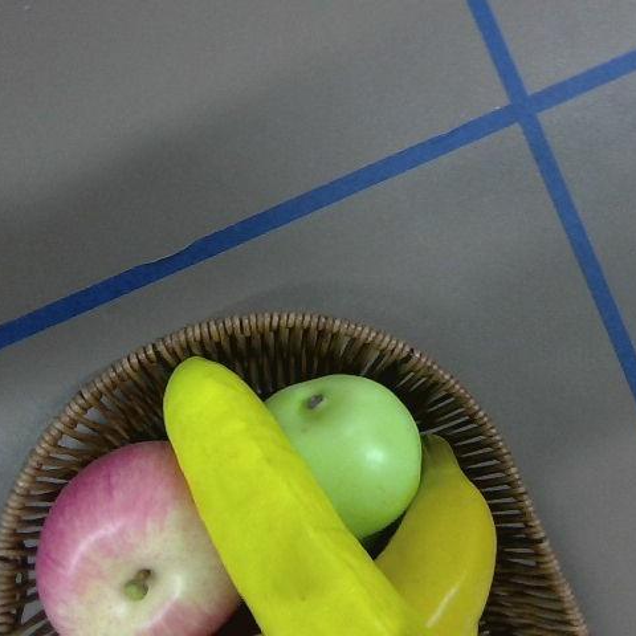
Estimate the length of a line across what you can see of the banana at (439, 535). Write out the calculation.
True span ≈ 3.7 cm
Edges: (402, 520), (495, 558)
Span in the image = sqrt((495 - 402)^2 + (558 - 520)^2) = 100 px
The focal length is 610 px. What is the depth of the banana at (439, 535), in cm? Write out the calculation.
Depth = focal length * true span / span in the image = 610 * 3.7 / 100 = 22.6 cm
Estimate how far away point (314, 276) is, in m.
0.30
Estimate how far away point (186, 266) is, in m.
0.29
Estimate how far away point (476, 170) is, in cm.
30.7
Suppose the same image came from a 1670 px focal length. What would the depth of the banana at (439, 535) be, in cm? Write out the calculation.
Depth = focal length * true span / span in the image = 1670 * 3.7 / 100 = 61.8 cm
